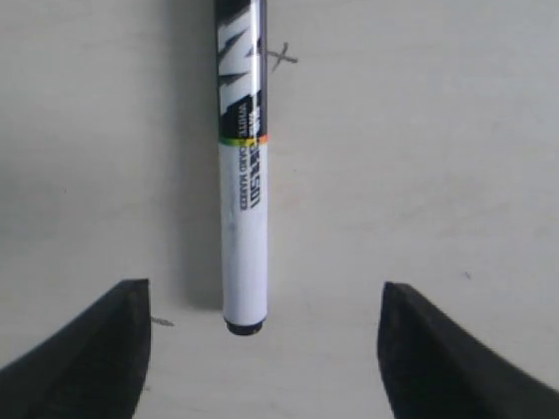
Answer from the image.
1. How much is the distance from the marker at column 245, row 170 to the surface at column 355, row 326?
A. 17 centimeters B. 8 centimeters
B
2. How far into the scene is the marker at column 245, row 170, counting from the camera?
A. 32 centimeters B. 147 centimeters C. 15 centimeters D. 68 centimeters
C
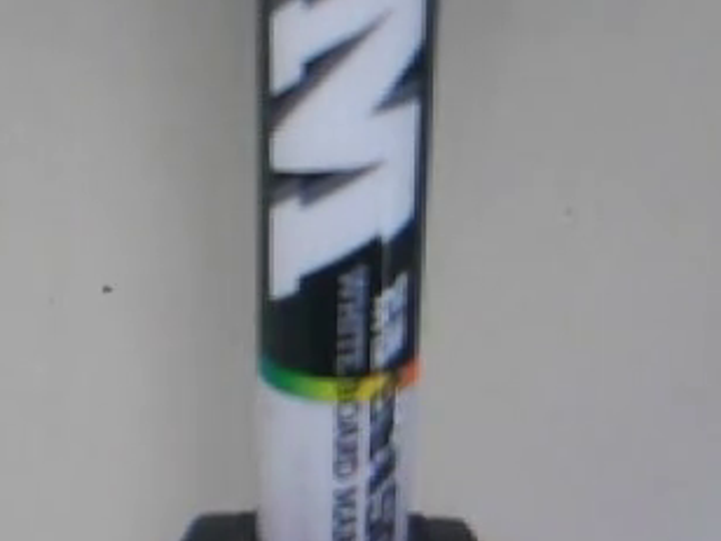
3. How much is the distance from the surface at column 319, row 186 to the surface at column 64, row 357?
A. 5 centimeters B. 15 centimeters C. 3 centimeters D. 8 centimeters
D
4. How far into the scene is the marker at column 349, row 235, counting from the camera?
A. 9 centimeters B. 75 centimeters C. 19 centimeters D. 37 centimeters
A
